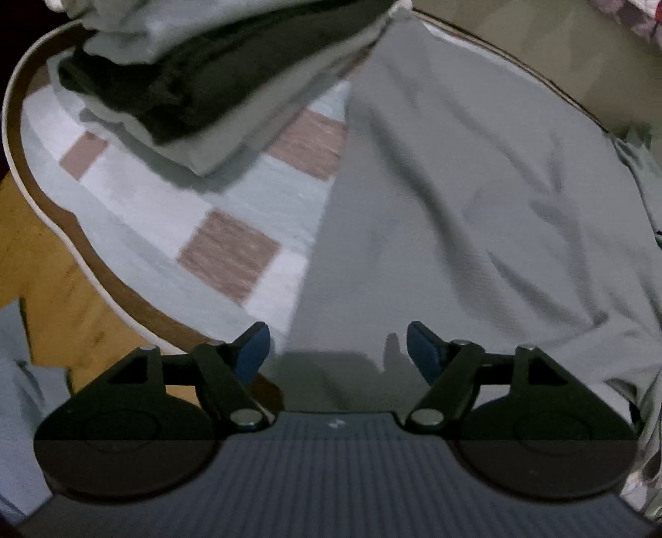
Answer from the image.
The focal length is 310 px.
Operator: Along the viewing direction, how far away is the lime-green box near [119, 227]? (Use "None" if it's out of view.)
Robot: None
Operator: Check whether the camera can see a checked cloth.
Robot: yes
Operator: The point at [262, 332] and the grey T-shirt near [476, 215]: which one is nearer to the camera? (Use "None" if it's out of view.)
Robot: the point at [262, 332]
